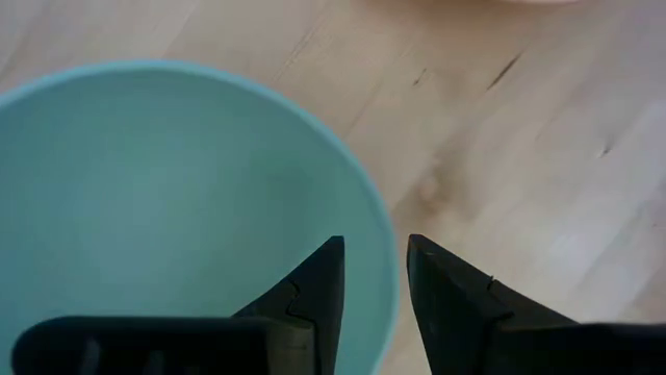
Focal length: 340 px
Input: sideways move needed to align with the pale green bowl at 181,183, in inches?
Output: Left 3.4 in
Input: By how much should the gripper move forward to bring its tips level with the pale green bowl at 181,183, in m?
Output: Approx. 0.058 m
